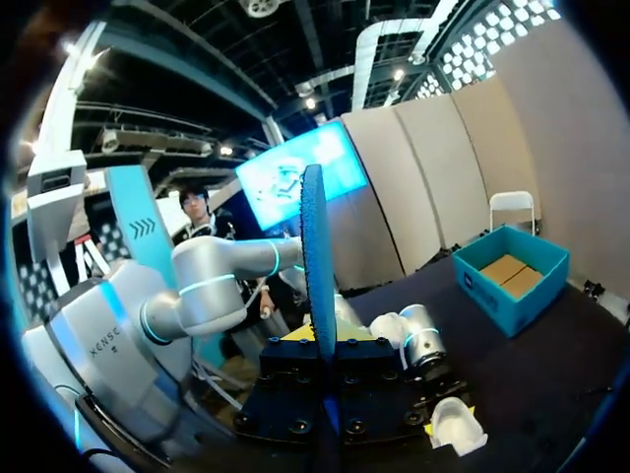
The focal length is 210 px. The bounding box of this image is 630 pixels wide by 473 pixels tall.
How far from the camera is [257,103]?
3.929 m

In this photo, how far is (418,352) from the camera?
1.360 ft

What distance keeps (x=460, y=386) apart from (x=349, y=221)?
70.07 inches

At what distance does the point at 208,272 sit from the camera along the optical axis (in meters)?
0.325

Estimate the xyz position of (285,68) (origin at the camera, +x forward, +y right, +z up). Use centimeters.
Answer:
(338.3, -97.3, 391.6)

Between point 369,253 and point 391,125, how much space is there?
4.450 ft

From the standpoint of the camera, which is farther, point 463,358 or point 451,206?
point 451,206

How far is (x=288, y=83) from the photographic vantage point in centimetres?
384.6

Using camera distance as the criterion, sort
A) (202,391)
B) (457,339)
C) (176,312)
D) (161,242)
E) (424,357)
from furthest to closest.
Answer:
(161,242), (202,391), (457,339), (424,357), (176,312)

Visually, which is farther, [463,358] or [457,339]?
[457,339]

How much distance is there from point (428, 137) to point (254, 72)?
12.532 ft

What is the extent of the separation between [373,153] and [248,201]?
1244 mm

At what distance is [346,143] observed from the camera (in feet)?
5.464

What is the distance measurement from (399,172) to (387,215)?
45.4 centimetres

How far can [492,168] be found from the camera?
1.677m

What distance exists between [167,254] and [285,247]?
2211 mm

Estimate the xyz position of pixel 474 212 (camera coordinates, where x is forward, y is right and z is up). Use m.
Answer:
(2.052, 1.771, 0.363)

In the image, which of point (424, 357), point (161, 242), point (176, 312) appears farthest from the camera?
point (161, 242)

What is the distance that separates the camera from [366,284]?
2.228 metres

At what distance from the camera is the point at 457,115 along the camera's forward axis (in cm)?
175.0

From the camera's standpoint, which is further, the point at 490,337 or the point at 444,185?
the point at 444,185

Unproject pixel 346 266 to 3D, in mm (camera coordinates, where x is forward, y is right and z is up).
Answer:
(2212, 192, -260)

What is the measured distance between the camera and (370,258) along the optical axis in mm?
2096
